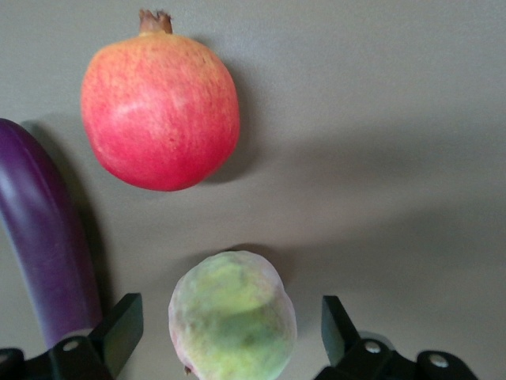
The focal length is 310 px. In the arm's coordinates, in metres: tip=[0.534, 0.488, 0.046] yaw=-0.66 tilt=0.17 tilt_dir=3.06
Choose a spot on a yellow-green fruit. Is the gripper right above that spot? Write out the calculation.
Yellow-green fruit: at (231, 313)
Spot straight below the gripper: (234, 302)
Offset right in the image: about 0.000 m
Offset up in the image: about 0.000 m
Image right, in the arm's axes = (cos(yaw), sin(yaw)) = (cos(-0.66), sin(-0.66)) = (0.790, -0.613)
Image up, in the arm's axes = (-sin(yaw), cos(yaw)) = (0.613, 0.790)
Move = offset right * image right + offset up * image up = 0.000 * (0.790, -0.613) + 0.000 * (0.613, 0.790) = (0.000, 0.000) m
New position = tip + move = (0.534, 0.488) + (0.000, 0.000) = (0.534, 0.488) m
Length of the move = sqrt(0.000^2 + 0.000^2) = 0.000 m
Lined up (within 0.02 m)? 0.000 < 0.02, so yes
